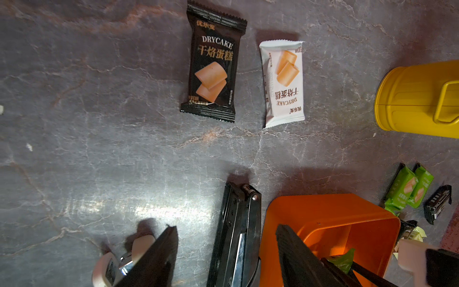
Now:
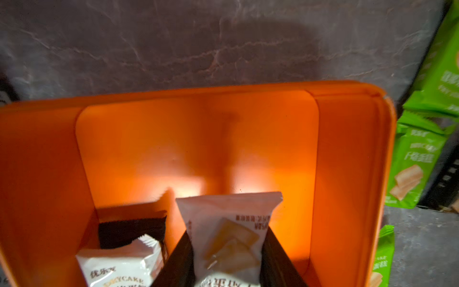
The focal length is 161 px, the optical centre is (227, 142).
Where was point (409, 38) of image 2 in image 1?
[389, 175]
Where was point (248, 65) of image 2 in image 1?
[338, 183]
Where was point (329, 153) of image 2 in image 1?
[361, 225]
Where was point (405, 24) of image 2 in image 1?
[389, 170]
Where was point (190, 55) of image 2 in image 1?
[320, 177]
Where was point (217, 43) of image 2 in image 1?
[331, 173]
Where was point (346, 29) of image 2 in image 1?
[372, 170]
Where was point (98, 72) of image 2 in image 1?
[285, 182]
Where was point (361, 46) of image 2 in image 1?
[375, 177]
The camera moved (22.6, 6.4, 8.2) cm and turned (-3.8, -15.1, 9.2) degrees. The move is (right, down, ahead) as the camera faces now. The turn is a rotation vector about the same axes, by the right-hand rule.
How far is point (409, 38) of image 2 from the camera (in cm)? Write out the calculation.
Same point in image 1: (389, 175)
Lens distortion: small, but non-square pixels can throw off triangulation
Depth by eye ~ 12.9 cm
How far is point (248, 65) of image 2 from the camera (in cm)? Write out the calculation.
Same point in image 1: (338, 183)
Lens distortion: small, but non-square pixels can throw off triangulation
Depth by eye ~ 12.0 cm
